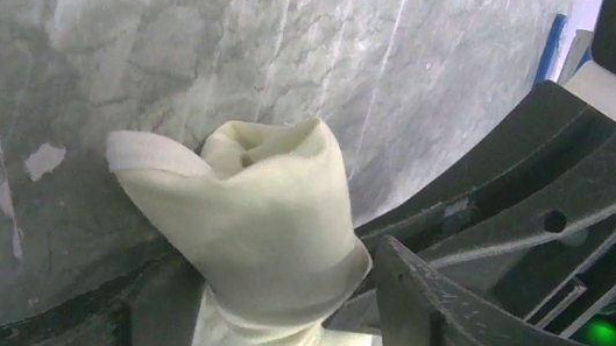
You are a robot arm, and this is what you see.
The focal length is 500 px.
From where the picture was taken, the cream roll seen at (x=267, y=238) is about 5 inches away.
